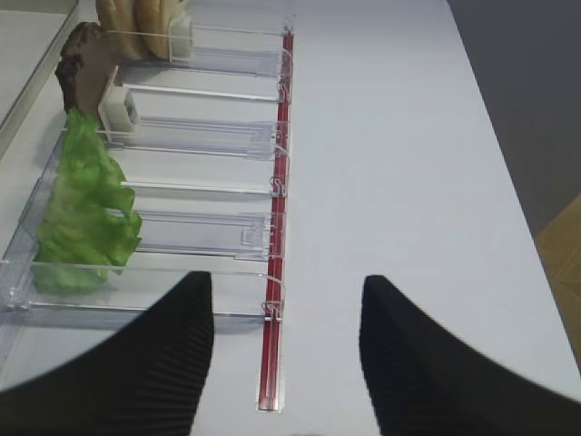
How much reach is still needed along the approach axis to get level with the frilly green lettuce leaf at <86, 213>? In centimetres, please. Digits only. 14.2
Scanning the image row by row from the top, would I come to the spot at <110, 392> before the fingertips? no
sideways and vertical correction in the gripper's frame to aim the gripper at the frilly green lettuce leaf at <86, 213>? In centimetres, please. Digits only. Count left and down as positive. [12.2, 3.5]
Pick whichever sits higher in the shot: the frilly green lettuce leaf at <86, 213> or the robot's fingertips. the frilly green lettuce leaf at <86, 213>
